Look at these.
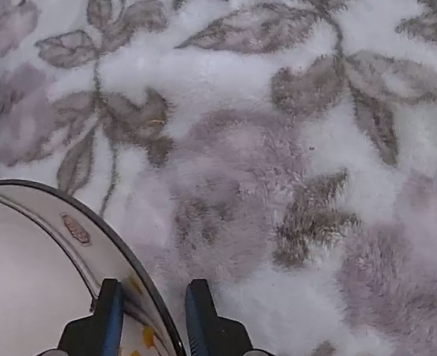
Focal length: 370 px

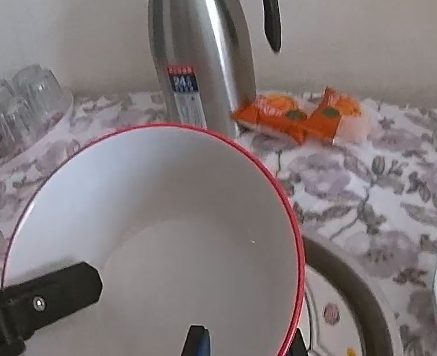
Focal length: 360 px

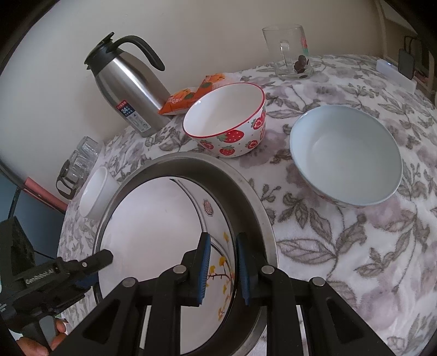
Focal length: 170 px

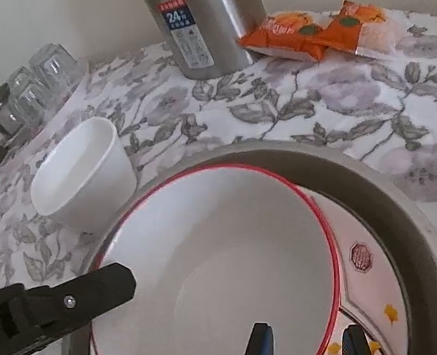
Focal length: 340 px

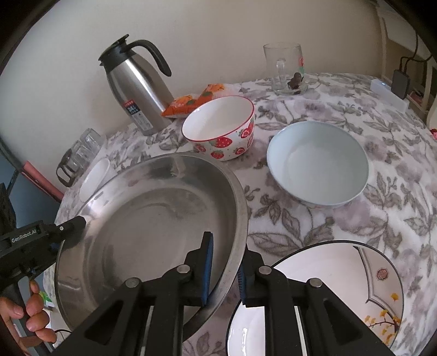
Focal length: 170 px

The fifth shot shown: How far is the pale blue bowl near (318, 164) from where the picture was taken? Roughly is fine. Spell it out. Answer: one hundred seventy-nine millimetres
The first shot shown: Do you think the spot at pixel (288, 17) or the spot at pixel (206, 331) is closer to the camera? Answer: the spot at pixel (206, 331)
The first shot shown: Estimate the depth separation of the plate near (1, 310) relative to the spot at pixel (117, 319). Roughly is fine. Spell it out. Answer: forty-seven millimetres
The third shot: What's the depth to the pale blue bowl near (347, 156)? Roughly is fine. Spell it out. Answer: one hundred forty millimetres
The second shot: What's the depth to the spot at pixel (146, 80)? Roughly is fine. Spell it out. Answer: six hundred forty-two millimetres
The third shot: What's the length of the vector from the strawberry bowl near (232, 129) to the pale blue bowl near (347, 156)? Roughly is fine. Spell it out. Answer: one hundred twenty-eight millimetres
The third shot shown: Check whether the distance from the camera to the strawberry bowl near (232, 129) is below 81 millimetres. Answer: no
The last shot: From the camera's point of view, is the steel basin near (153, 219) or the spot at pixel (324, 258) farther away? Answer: the steel basin near (153, 219)
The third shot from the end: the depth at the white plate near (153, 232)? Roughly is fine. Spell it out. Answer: one hundred seventy-nine millimetres
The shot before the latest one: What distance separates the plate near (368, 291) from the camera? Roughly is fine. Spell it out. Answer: one hundred forty-three millimetres
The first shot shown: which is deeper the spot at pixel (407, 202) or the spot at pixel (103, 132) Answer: the spot at pixel (103, 132)
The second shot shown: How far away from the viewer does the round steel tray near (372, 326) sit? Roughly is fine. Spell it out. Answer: two hundred two millimetres
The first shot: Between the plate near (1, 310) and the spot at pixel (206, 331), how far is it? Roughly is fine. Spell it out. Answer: one hundred fifteen millimetres
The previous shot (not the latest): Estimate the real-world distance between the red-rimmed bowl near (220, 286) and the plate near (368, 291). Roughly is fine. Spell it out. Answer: seventy-seven millimetres
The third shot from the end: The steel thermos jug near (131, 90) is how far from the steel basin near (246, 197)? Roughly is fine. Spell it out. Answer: three hundred thirty millimetres
